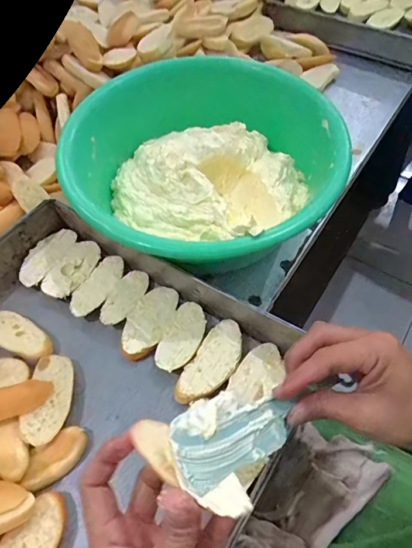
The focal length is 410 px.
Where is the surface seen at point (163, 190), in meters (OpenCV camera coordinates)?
(-0.049, -0.097, 0.477)

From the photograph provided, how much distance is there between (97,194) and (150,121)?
0.15 metres

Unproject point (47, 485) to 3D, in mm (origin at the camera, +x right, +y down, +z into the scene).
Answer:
(-141, 189, 369)

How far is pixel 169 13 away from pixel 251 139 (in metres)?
0.44

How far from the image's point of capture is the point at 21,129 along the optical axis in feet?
1.92

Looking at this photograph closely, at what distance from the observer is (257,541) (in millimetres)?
354

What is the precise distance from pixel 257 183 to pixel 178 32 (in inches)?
12.98

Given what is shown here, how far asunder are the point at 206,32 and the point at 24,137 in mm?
325

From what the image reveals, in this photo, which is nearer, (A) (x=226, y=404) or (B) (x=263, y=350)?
(A) (x=226, y=404)

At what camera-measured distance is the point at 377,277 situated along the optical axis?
1213 mm

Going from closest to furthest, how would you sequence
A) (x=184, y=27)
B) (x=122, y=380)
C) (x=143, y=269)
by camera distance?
1. (x=122, y=380)
2. (x=143, y=269)
3. (x=184, y=27)

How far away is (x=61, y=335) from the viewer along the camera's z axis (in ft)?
1.51

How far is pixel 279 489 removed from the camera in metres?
0.40

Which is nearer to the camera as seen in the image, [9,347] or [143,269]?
[9,347]

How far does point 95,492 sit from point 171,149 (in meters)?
0.37

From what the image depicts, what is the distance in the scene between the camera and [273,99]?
530mm

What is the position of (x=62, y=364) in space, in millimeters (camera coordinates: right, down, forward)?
(-148, 93, 427)

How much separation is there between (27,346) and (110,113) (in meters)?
0.30

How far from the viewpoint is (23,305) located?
0.47m

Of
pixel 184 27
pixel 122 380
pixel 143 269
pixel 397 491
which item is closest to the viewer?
pixel 397 491

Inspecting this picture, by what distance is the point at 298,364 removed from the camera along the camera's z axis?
0.29 meters

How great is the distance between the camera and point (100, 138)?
0.51 meters

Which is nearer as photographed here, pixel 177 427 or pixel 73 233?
pixel 177 427
